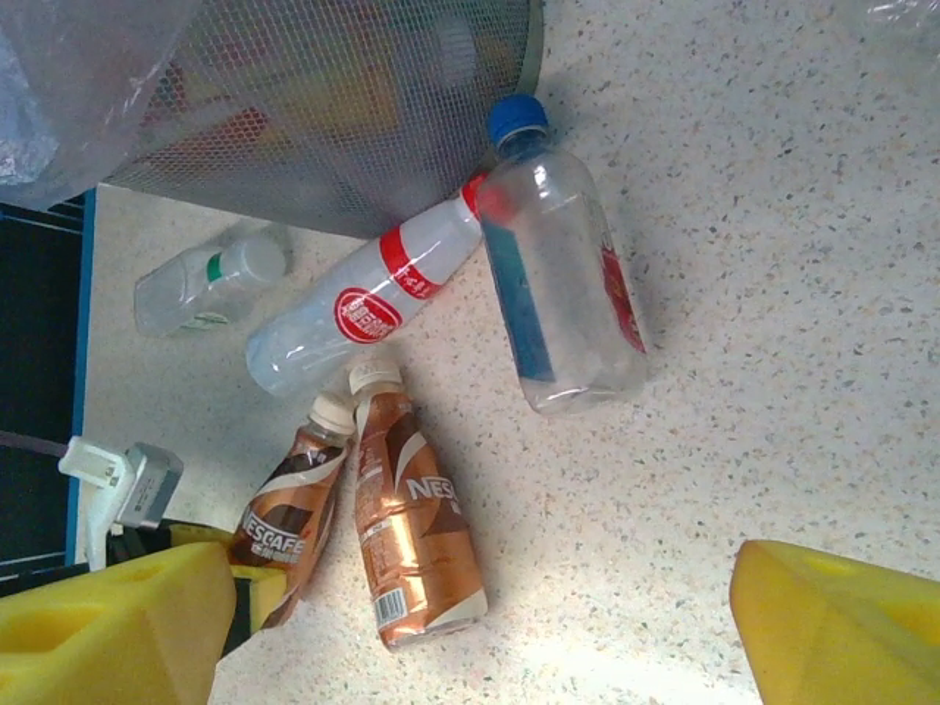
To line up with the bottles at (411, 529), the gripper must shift left.
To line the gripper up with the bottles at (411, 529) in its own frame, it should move 3.3 cm left and 13.7 cm down.
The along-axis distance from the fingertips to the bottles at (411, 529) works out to 15.8 cm.
